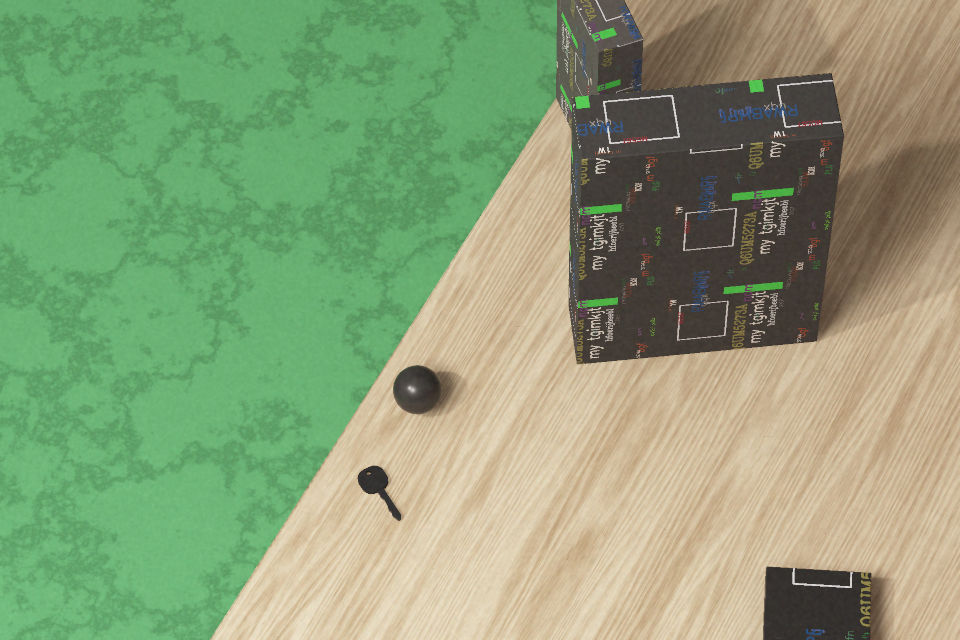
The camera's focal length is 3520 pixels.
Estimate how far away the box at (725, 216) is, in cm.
272.3
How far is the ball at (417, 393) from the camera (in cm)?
280.2
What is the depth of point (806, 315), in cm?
284.8
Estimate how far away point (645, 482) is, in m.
2.816
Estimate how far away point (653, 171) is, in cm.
265.0
